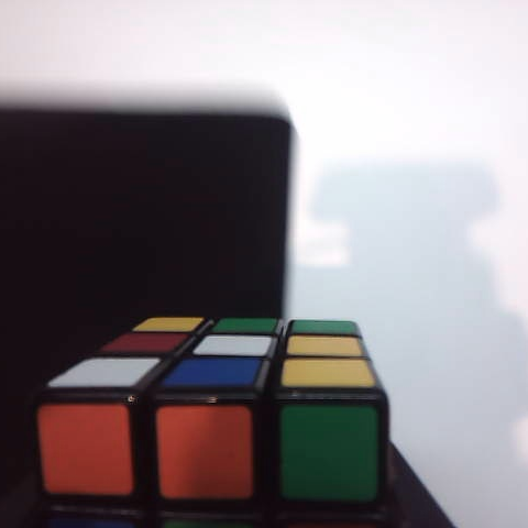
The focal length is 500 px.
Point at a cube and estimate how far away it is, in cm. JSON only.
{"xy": [90, 413], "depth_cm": 7.8}
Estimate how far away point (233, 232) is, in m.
0.254
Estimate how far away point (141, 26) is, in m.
0.267
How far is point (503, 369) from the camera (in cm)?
23.2
